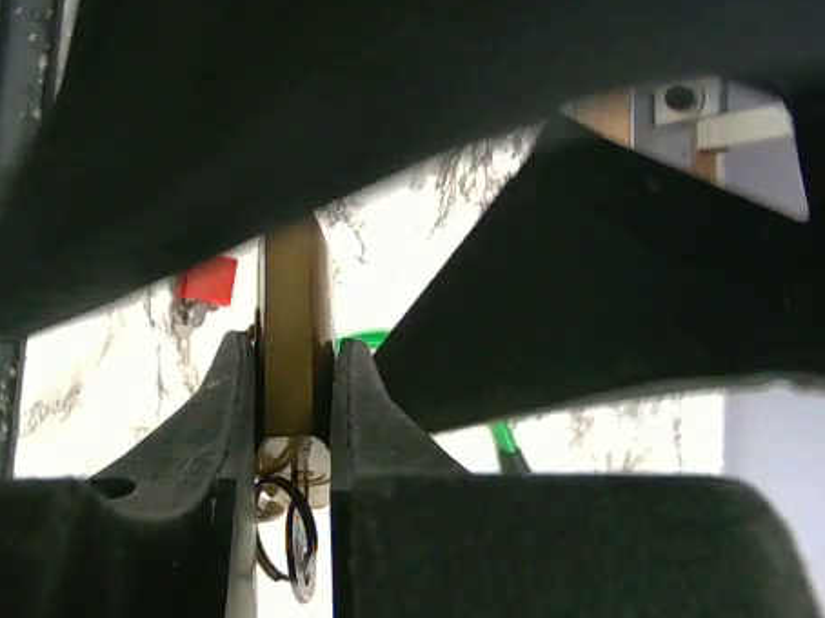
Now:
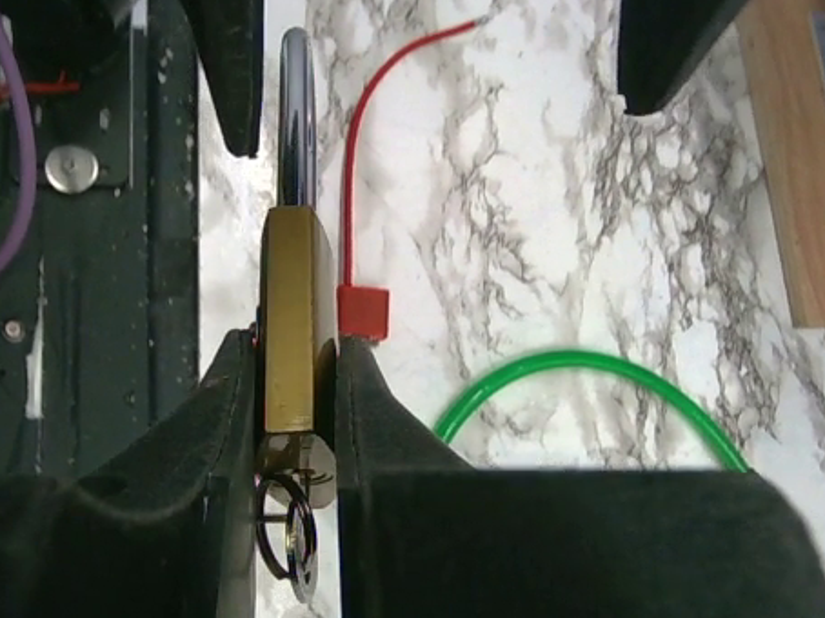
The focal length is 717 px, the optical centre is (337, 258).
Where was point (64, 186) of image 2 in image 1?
out of view
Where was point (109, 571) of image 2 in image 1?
on the gripper
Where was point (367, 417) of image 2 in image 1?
on the gripper
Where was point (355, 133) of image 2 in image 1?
hidden
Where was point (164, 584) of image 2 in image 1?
on the gripper
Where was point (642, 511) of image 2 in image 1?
on the gripper
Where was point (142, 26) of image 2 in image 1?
out of view
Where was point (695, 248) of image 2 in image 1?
hidden
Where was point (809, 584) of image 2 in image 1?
on the gripper
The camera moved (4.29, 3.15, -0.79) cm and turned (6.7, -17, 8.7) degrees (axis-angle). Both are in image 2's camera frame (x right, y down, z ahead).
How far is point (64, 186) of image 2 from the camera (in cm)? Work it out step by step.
Same point in image 1: out of view, so can't triangulate
Estimated depth ≈ 42.4 cm
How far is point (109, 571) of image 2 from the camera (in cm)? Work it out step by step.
Same point in image 1: it moves with the camera, so can't triangulate
Estimated depth ≈ 4.6 cm
